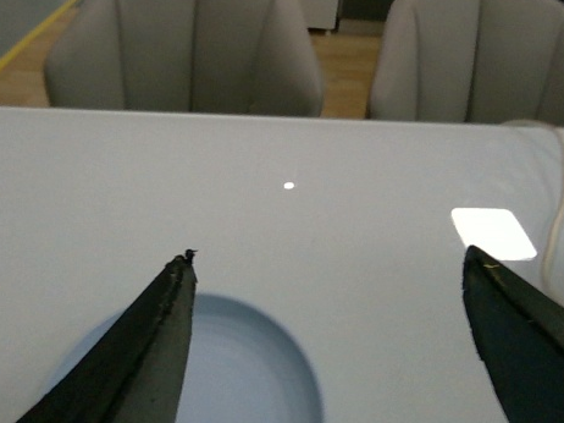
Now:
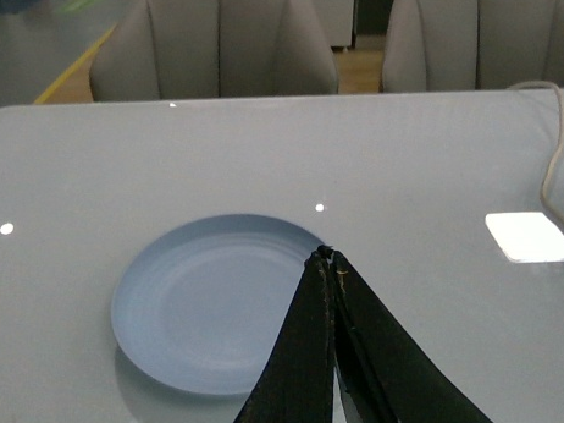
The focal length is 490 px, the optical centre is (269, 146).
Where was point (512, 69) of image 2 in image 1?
[507, 94]
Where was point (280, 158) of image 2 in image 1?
[252, 200]
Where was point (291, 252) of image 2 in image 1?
[253, 344]
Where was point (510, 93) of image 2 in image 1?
[507, 129]
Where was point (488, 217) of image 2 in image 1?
hidden
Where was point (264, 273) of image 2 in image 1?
[223, 373]
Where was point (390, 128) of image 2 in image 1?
[377, 167]
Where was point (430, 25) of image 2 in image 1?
[426, 40]
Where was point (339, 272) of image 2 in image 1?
on the gripper
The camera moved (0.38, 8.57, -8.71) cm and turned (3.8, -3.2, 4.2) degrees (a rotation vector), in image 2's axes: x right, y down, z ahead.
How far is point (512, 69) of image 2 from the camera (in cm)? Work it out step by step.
Match in image 1: (507, 94)
Lens distortion: small
With the camera's turn undone = (507, 94) rotated by (-3.8, 3.2, -4.2) degrees = (537, 107)
Parallax in y = 107 - 69 = 38 px
Pixels from centre = 107 - 146 = -39 px
Depth = (focal length * move down - pixels from centre * move ahead) / parallax = (490 * 8.57 - (-39) * (-8.71)) / 38 = (4199.3 - 339.69) / 38 = 3859.61 / 38 = 101.6 cm
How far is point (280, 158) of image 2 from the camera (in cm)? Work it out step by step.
Match in image 1: (252, 200)
Lens distortion: small
With the camera's turn undone = (252, 200) rotated by (-3.8, 3.2, -4.2) degrees = (285, 233)
Parallax in y = 233 - 158 = 75 px
Pixels from centre = 233 - 146 = 87 px
Depth = (focal length * move down - pixels from centre * move ahead) / parallax = (490 * 8.57 - 87 * (-8.71)) / 75 = (4199.3 - (-757.77)) / 75 = 4957.07 / 75 = 66.1 cm
